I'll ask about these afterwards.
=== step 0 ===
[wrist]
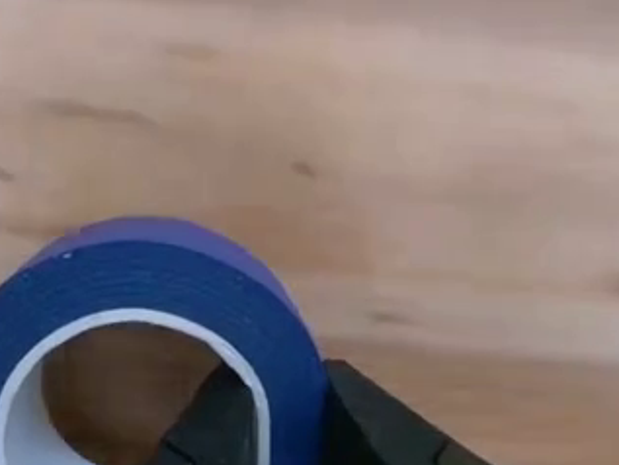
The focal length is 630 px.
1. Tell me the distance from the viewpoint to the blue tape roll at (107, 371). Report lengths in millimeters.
Close to 124 mm.
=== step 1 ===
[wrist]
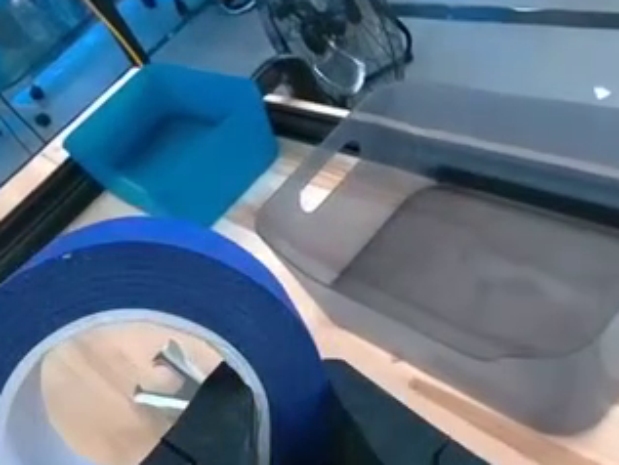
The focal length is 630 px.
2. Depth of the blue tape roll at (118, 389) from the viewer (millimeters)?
Estimated at 434 mm.
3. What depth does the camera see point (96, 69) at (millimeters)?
Its depth is about 3221 mm.
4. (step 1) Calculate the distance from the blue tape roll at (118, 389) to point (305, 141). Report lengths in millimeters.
Around 256 mm.
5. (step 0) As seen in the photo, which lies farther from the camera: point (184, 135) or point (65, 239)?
Point (184, 135), by depth.
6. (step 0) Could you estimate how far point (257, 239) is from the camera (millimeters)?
That's 126 mm.
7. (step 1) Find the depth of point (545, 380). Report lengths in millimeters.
Maybe 266 mm.
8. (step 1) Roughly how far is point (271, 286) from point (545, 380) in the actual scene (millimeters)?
Somewhere around 202 mm.
